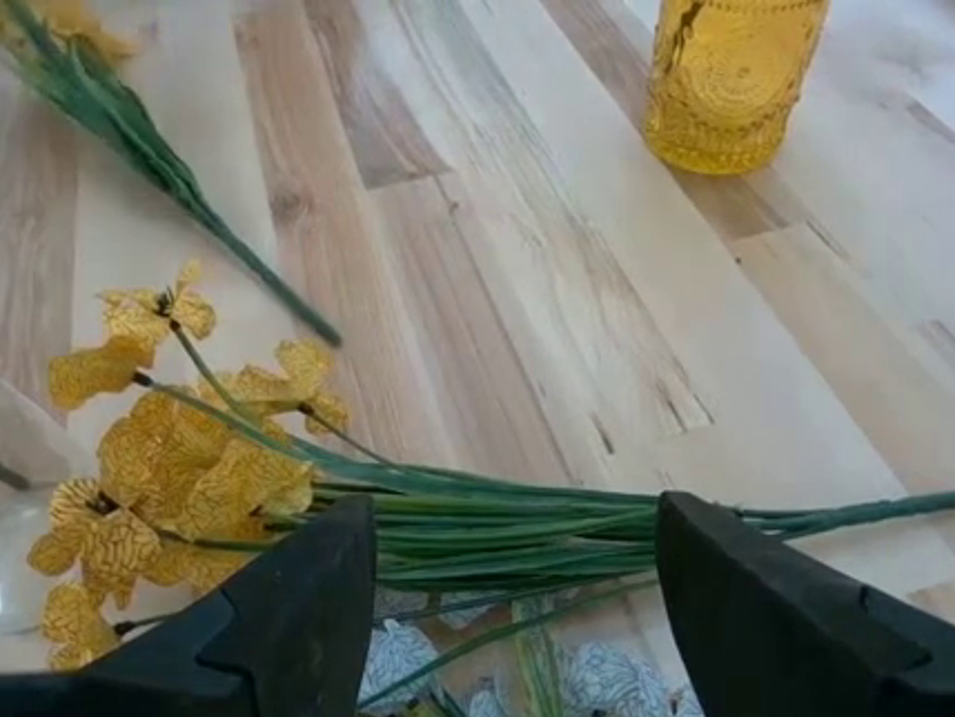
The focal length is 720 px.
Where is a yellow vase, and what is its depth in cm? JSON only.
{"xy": [735, 45], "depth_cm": 28.6}
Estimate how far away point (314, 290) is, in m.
0.302
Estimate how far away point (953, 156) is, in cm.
32.6
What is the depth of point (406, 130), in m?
0.364
